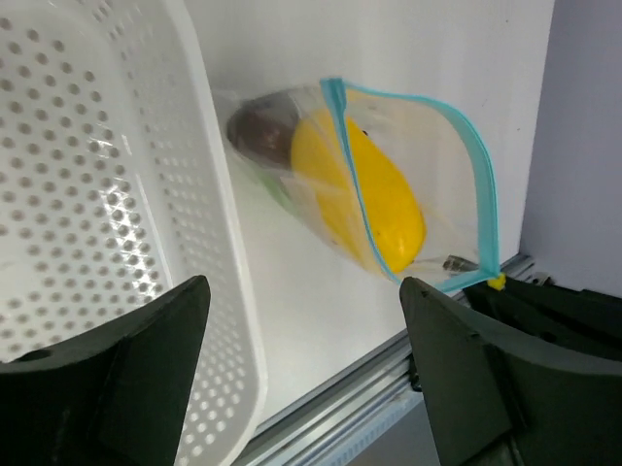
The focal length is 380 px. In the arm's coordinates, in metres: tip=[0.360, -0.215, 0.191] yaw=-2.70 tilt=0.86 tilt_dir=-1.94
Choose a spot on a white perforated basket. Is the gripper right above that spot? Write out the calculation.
White perforated basket: pixel (118, 211)
Spot straight below the gripper: (159, 205)
Error right in the picture ≈ -0.026 m
Error up in the picture ≈ -0.002 m
Picture right, in the arm's axes = (cos(yaw), sin(yaw)) = (cos(-2.70), sin(-2.70)) = (-0.904, -0.427)
Picture up, in the arm's axes = (-sin(yaw), cos(yaw)) = (0.427, -0.904)
Move = error right × picture right + error up × picture up = -0.026 × (-0.904, -0.427) + (-0.002) × (0.427, -0.904) = (0.023, 0.013) m
Target = tip + move = (0.360, -0.215) + (0.023, 0.013) = (0.383, -0.202) m
Length of the move = √(0.023² + 0.013²) = 0.026 m
Lined up (within 0.02 m)? 0.026 ≥ 0.02, so no
